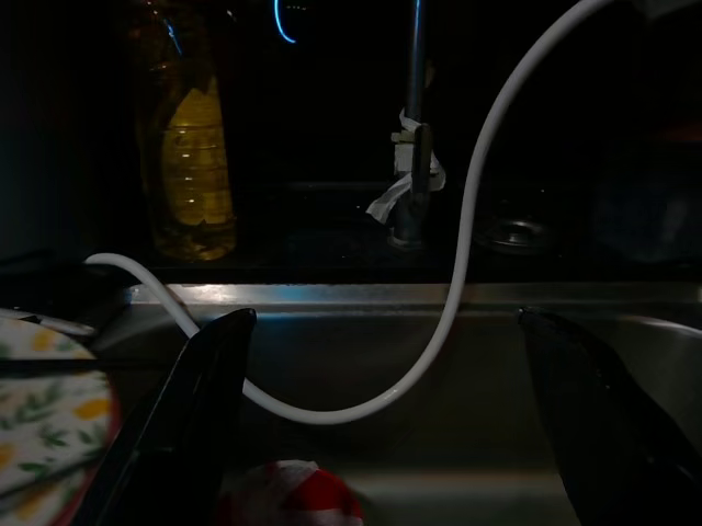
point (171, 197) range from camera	40 cm
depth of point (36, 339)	24 cm
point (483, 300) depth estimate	38 cm
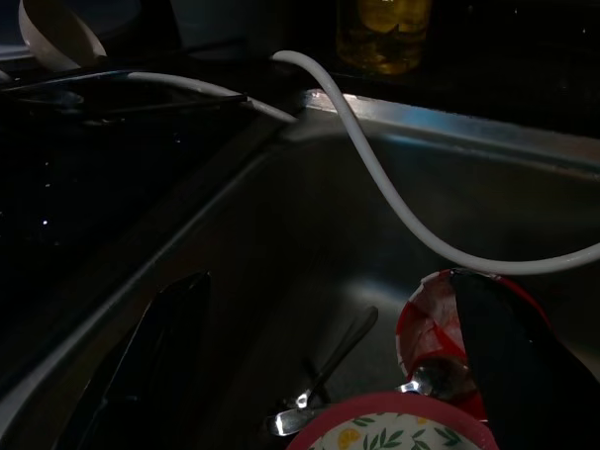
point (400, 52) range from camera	33 cm
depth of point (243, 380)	34 cm
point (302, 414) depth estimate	34 cm
